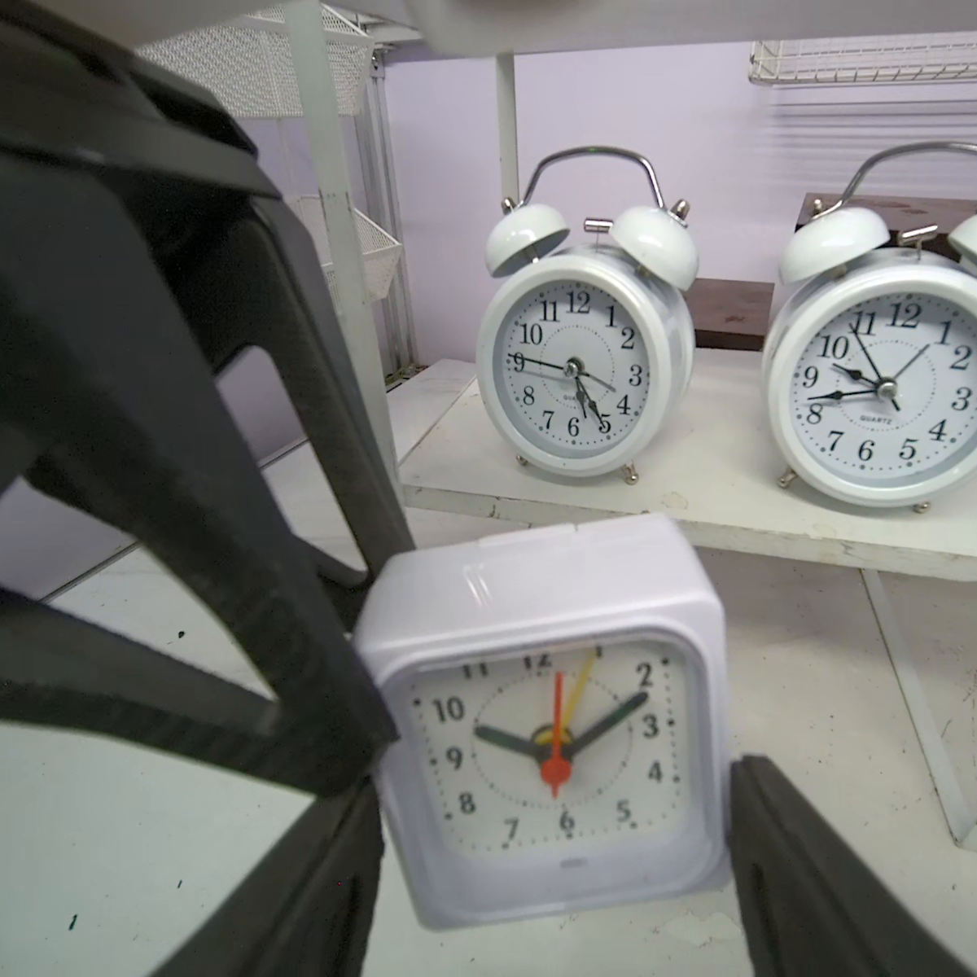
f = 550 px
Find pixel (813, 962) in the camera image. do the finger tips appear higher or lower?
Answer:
higher
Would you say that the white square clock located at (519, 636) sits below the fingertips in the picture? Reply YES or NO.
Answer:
NO
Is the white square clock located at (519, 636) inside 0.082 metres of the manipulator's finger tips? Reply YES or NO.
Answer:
YES
